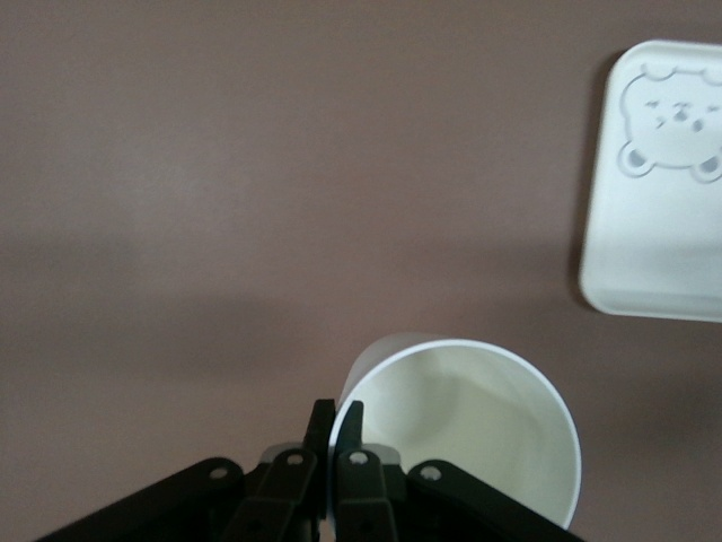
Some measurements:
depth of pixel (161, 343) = 38.5 cm.
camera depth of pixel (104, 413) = 39.4 cm.
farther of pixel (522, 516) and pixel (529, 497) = Pixel (529, 497).
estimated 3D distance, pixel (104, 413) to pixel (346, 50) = 38.2 cm.
